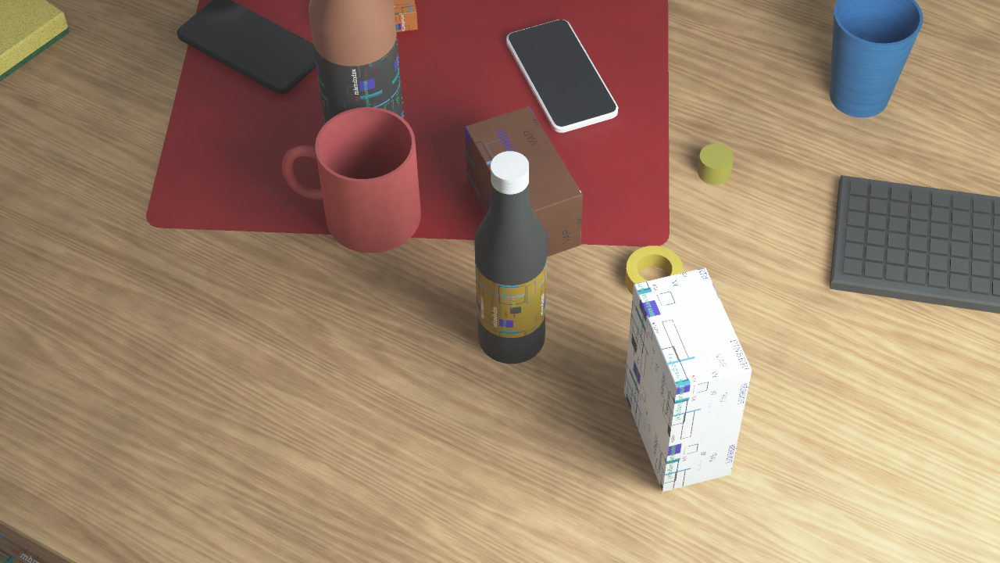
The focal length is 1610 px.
What is the distance between the camera and the box located at (x=685, y=378), in meters? -> 1.22 m.
what is distance of the cylinder located at (x=715, y=164) to the camera
(in meters) -> 1.53 m.
Report the depth value at the surface at (x=846, y=282). (in meters) -> 1.45 m.
Not the pixel distance, the real one: how far is the surface at (x=368, y=140) from the surface at (x=45, y=5), in meters? -> 0.41 m.
Which is nearer to us in this shot, the mug located at (x=364, y=155) or the bottle located at (x=511, y=267)? -> The bottle.
So how far away from us is the surface at (x=159, y=4) in this picture, in meters? -> 1.70 m.
